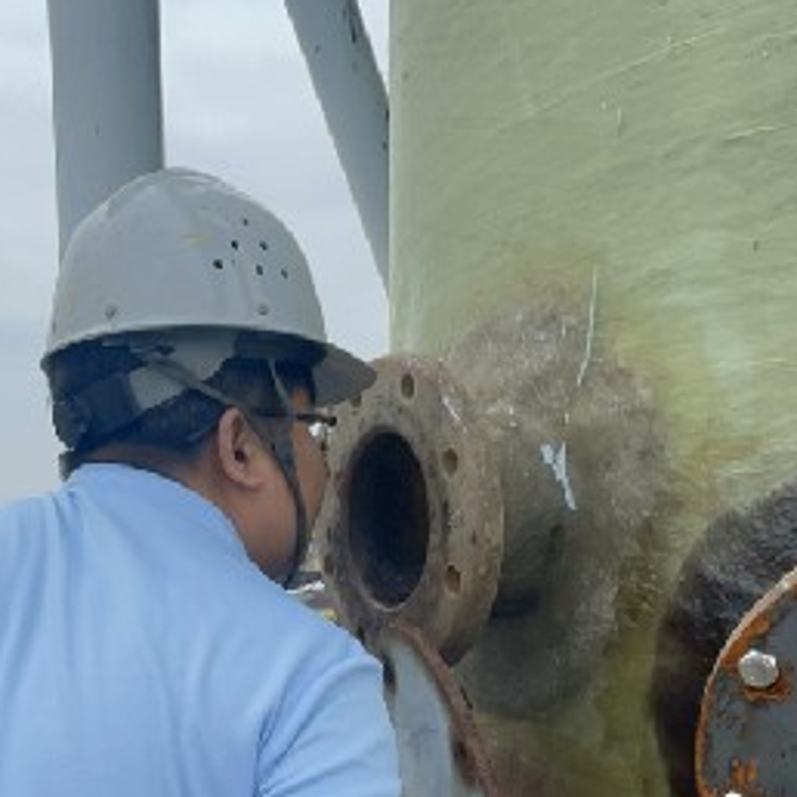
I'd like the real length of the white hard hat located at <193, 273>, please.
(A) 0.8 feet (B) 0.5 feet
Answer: A
